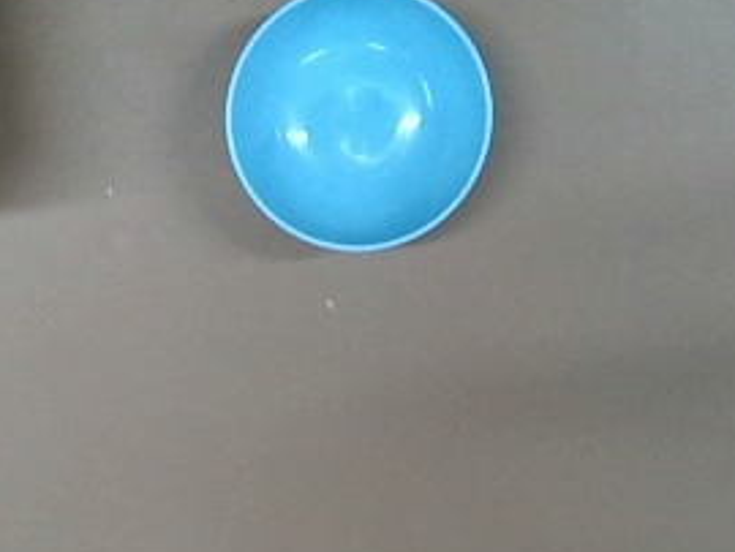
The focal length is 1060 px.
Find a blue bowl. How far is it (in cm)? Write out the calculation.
Position in the image: (357, 91)
Edge pixels: (227, 115), (491, 115)
Apparent size = 491 − 227 = 264 px
Actual size ≈ 13.7 cm
Depth = focal length × actual size ÷ apparent size = 1060 × 13.7 ÷ 264 = 55.0 cm
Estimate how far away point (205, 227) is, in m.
0.603
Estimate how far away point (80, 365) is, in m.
0.618
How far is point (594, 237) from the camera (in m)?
0.597
